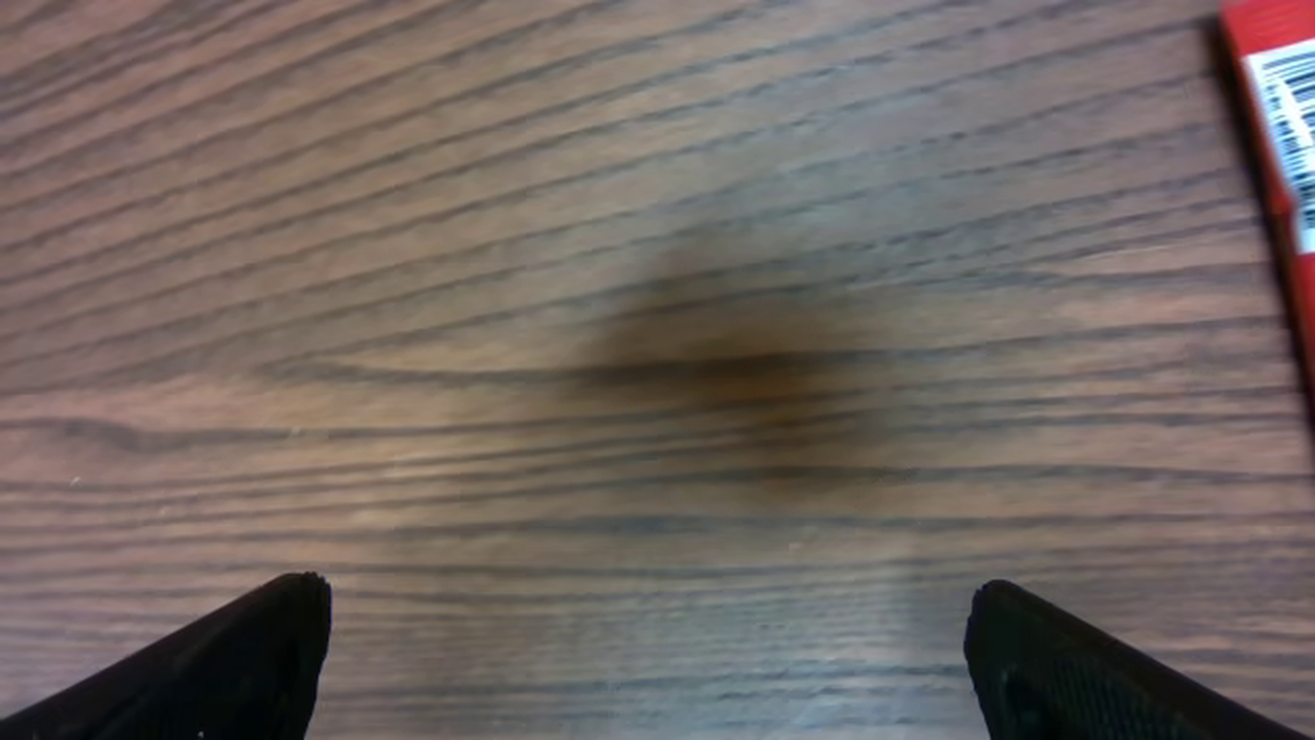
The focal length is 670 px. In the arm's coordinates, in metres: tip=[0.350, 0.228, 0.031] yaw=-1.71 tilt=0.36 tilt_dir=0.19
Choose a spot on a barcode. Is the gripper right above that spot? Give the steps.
Barcode: at (1281, 68)
Going straight down, the gripper lands at: (675, 528)
Offset right in the image ≈ 0.096 m
Offset up in the image ≈ 0.081 m
Image right, in the arm's axes = (cos(yaw), sin(yaw)) = (cos(-1.71), sin(-1.71)) = (-0.139, -0.990)
Image up, in the arm's axes = (-sin(yaw), cos(yaw)) = (0.990, -0.139)
Move = offset right * image right + offset up * image up = 0.096 * (-0.139, -0.990) + 0.081 * (0.990, -0.139) = (0.067, -0.106) m
New position = tip + move = (0.350, 0.228) + (0.067, -0.106) = (0.417, 0.122) m
Distance to move = sqrt(0.067^2 + (-0.106)^2) = 0.125 m
Lined up (within 0.02 m)? 0.125 >= 0.02, so no
